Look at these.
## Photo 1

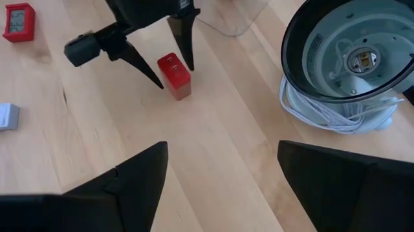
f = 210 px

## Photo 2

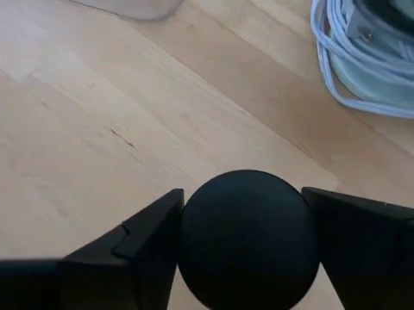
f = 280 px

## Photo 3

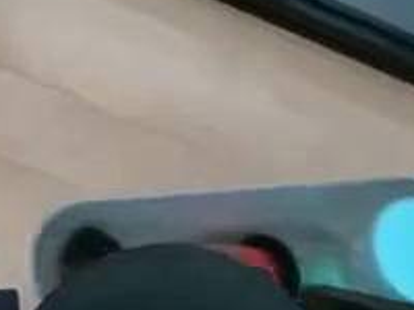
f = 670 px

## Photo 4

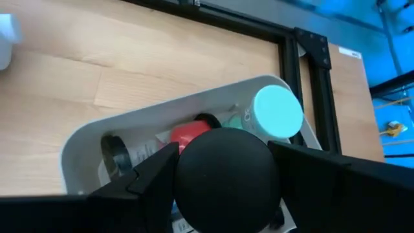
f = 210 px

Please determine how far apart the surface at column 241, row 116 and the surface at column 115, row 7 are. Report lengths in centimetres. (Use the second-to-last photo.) 9.7
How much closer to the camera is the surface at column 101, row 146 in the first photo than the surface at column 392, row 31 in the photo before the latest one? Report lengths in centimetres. 13.9
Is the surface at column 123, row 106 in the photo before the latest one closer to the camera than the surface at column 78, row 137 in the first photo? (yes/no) No
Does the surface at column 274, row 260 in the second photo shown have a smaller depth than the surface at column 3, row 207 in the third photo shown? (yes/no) Yes
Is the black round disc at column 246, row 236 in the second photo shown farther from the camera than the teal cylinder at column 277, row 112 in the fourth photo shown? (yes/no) No
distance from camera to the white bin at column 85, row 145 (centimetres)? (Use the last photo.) 15.0
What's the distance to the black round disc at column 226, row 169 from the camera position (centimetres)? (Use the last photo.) 8.5
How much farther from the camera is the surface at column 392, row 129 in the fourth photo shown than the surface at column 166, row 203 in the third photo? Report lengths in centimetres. 133.7
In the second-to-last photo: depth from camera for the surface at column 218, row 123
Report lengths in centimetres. 38.9
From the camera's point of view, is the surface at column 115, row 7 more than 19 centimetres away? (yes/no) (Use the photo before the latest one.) Yes
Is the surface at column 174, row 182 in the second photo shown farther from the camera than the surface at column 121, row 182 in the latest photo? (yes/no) Yes
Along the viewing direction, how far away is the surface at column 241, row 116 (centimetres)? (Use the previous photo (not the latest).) 39.6
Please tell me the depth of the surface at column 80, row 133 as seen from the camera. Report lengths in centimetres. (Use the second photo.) 21.2
